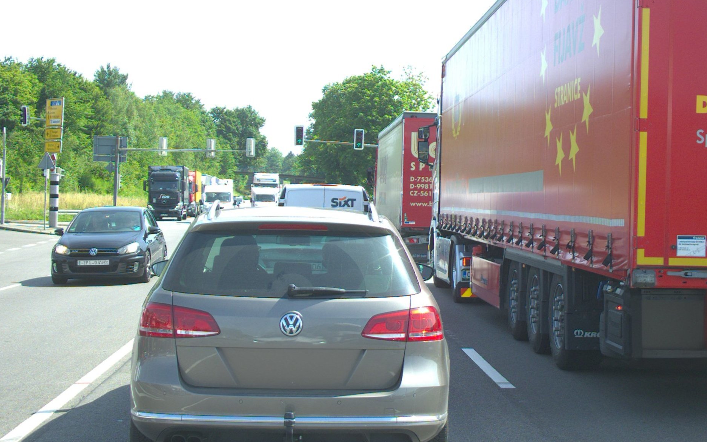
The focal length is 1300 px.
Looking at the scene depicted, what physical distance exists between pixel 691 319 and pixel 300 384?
12.2 feet

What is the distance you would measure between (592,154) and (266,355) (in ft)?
15.7

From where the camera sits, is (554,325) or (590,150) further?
(554,325)

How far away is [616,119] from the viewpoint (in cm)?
923

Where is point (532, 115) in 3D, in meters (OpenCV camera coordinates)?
(1.87, -1.09, 13.55)

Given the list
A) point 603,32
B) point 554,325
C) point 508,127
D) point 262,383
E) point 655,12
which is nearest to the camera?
point 262,383

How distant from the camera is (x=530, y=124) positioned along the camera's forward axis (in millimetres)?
13605

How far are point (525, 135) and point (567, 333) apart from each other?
2917 mm

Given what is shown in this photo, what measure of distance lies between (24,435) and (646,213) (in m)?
4.35

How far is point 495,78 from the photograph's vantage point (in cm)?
1690

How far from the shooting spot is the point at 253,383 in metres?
6.36

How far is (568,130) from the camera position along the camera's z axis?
11593mm

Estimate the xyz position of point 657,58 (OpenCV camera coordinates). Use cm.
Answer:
(204, -108, 871)

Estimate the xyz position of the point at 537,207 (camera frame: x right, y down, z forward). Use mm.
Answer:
(1872, -134, 13219)

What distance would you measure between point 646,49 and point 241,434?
4172 mm

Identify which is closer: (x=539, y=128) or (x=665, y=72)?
(x=665, y=72)

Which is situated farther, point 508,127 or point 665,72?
point 508,127

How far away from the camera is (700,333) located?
9.05 m

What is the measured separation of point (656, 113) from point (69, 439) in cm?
439

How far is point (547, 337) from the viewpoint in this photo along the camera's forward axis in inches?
514

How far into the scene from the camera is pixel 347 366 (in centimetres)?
636

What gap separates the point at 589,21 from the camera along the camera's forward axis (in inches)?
425

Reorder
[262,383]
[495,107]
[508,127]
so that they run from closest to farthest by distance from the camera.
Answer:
[262,383]
[508,127]
[495,107]
